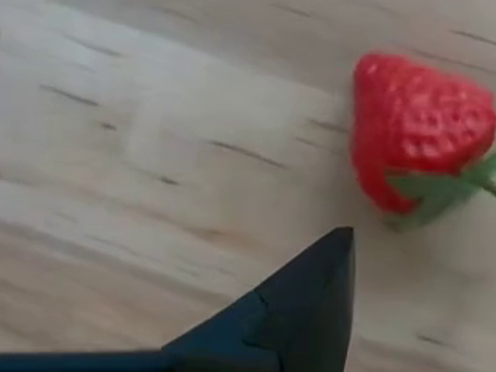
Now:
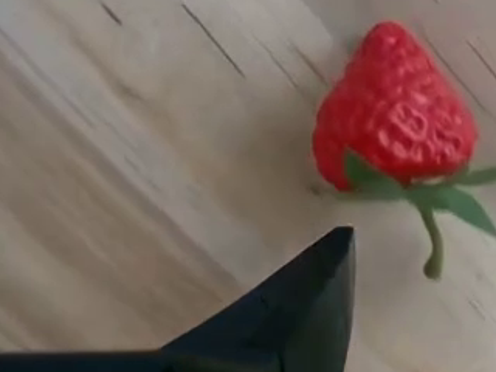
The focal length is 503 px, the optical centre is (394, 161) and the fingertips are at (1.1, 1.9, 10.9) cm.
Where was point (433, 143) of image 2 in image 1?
[454, 127]
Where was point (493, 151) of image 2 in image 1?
out of view
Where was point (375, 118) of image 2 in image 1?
[394, 137]
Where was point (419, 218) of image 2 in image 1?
[489, 194]
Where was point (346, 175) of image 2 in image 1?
[401, 197]
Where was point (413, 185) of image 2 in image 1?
[463, 171]
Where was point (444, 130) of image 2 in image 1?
[457, 111]
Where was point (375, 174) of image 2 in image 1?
[424, 181]
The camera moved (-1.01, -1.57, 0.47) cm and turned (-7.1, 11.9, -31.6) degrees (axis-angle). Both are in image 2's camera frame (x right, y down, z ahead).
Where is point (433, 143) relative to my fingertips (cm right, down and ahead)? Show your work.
In image 1: (454, 127)
Lens distortion: small
Corrected for the turn = (454, 127) rotated by (7.1, -11.9, 31.6) degrees = (380, 76)
Disparity in y = 76 - 143 = -67 px
Pixels from centre = 76 - 161 = -85 px
Depth = (focal length * move down - pixels from centre * move ahead) / disparity = (503 * (-1.57) - (-85) * 0.47) / (-67) = (-789.71 - (-39.95)) / (-67) = -749.76 / (-67) = 11.2 cm
Right of the camera = (x - centre x) * depth / focal length = (433 - 394) * 11.2 / 503 = 0.9 cm
Down from the camera = (y - centre y) * depth / focal length = (143 - 161) * 11.2 / 503 = -0.4 cm
Offset = (right, down, depth) - fingertips = (0.9, -0.4, 11.2) - (1.1, 1.9, 10.9) = (-0.2, -2.3, 0.3) cm
Would closing now pinch that exact spot? no
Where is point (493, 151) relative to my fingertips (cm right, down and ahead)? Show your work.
In image 1: out of view, so can't triangulate
Estimated depth: about 12.6 cm
Right of the camera = (x - centre x) * depth / focal length = (493 - 394) * 12.6 / 503 = 2.5 cm
Down from the camera = (y - centre y) * depth / focal length = (151 - 161) * 12.6 / 503 = -0.3 cm
Offset = (right, down, depth) - fingertips = (2.5, -0.3, 12.6) - (1.1, 1.9, 10.9) = (1.4, -2.2, 1.7) cm
Would closing now pinch that exact spot? no
